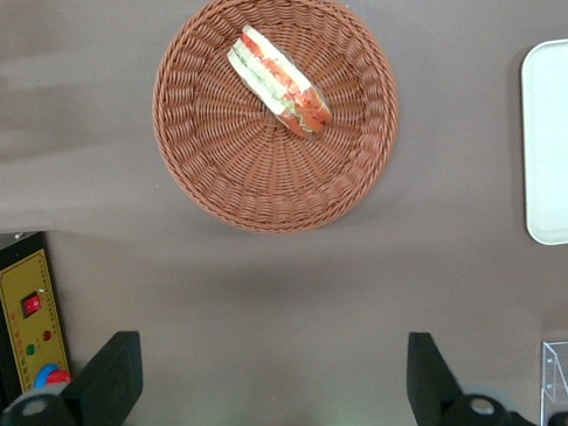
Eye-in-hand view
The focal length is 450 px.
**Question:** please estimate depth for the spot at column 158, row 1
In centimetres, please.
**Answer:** The spot at column 158, row 1 sits about 57 centimetres away.

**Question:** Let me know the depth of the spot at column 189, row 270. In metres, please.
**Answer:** 0.66 metres.

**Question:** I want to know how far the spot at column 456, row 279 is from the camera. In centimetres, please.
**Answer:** About 63 centimetres from the camera.

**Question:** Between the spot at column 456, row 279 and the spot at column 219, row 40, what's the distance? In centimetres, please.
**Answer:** ~45 centimetres

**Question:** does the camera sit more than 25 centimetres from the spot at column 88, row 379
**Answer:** No

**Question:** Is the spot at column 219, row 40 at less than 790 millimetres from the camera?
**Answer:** Yes

